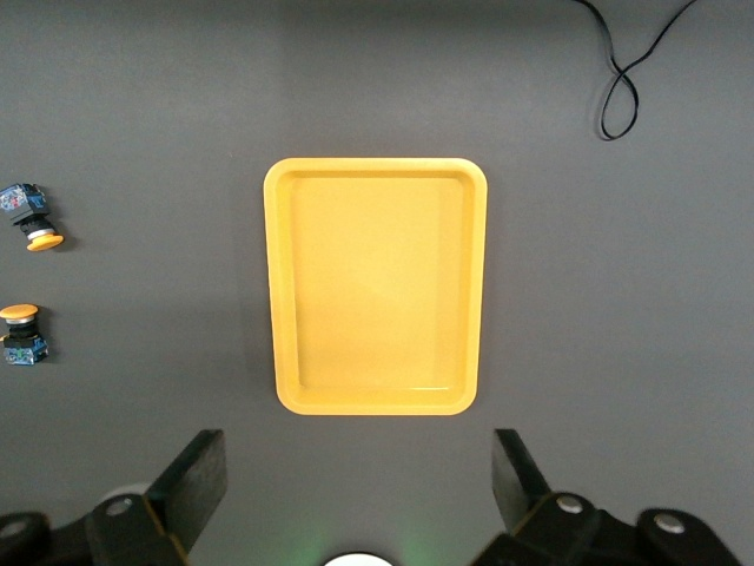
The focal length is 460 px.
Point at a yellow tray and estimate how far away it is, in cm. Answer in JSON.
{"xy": [375, 241], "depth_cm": 58.1}
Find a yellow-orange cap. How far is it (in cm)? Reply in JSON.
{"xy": [48, 241], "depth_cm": 56.6}
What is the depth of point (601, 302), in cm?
59.7
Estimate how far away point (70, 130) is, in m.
0.557
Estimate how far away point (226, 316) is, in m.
0.612
